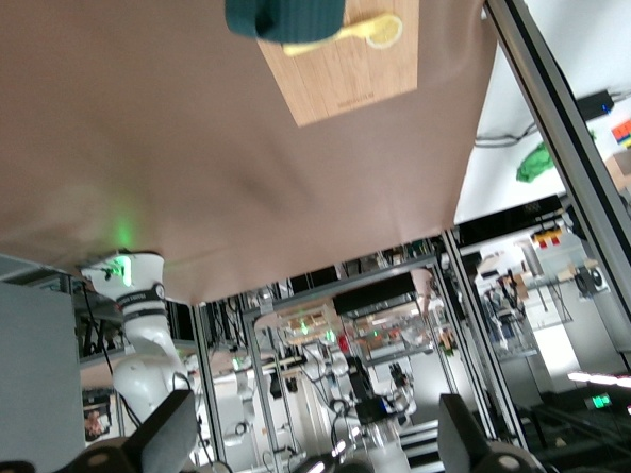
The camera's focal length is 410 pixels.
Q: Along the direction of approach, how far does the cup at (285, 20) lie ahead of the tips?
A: 0.10m
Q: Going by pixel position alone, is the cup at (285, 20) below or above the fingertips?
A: above
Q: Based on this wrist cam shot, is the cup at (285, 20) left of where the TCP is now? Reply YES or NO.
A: YES
